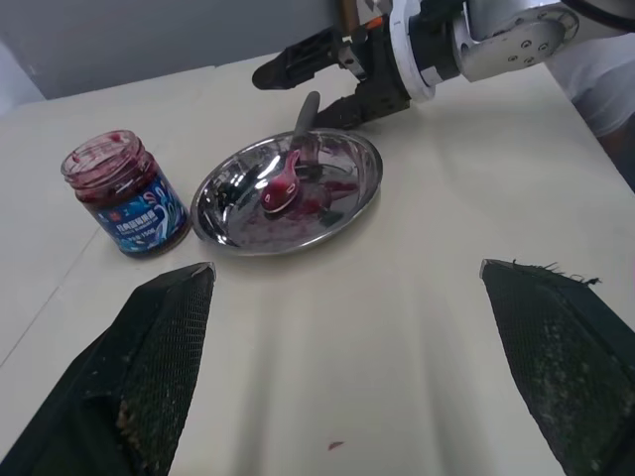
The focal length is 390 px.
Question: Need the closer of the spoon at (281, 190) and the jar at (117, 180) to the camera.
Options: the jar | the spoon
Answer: the jar

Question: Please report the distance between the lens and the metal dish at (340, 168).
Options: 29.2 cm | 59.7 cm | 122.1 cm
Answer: 29.2 cm

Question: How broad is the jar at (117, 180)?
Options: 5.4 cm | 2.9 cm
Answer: 5.4 cm

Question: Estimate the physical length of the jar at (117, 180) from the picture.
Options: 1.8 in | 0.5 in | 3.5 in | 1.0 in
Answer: 3.5 in

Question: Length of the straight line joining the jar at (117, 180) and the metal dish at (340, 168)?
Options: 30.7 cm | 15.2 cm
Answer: 15.2 cm

